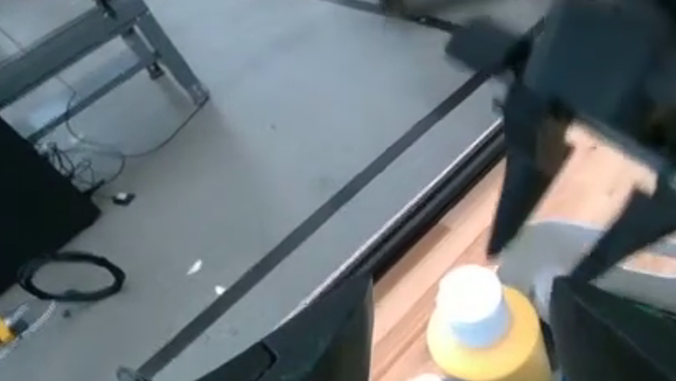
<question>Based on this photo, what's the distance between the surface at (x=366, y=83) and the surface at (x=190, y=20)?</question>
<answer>The distance is about 1.69 m.</answer>
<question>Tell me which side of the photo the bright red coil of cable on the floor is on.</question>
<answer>Left side, but the coil is black, not red.</answer>
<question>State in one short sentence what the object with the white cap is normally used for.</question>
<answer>It is normally used to hold and dispense its contents, such as a liquid.</answer>
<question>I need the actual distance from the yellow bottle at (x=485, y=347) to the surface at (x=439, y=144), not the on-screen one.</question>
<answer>Roughly 1.69 m in a straight line.</answer>
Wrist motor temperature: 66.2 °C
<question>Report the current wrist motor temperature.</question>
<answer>66.2 °C</answer>
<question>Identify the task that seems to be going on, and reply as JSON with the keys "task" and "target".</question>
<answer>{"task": "reaching to grasp an object", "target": "yellow bottle with a white cap"}</answer>
